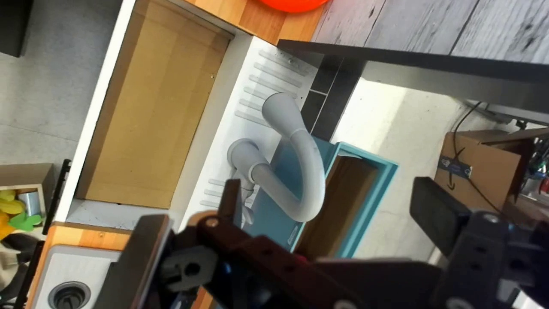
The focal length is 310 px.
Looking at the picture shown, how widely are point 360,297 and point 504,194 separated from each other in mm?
1457

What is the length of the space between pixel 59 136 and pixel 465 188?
5.081 feet

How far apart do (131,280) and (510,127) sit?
1.900 meters

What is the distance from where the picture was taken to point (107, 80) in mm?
389

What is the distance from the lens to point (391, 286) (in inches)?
3.35

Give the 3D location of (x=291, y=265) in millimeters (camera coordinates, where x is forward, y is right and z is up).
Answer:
(85, 4, -30)

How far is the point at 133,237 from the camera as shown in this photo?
0.339 ft

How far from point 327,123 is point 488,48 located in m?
0.219

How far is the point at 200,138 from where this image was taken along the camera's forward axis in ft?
1.679

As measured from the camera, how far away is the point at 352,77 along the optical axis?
1.376 feet

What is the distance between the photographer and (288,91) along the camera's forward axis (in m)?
0.490

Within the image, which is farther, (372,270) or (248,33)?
(248,33)

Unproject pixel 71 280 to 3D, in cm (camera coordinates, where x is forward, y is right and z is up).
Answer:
(42.9, -27.7, -17.1)

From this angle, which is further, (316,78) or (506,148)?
(506,148)

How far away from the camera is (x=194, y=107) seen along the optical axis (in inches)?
20.88

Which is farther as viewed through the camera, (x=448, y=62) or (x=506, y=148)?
(x=506, y=148)

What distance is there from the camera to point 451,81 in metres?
0.250
